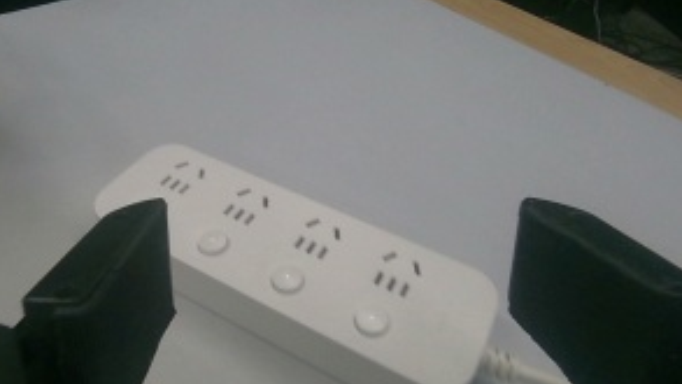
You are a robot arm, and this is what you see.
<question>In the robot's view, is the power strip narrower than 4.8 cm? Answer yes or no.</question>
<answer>No</answer>
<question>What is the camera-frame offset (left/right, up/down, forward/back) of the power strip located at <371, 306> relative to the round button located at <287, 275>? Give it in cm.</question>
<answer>right by 3.7, down by 1.2, back by 1.0</answer>
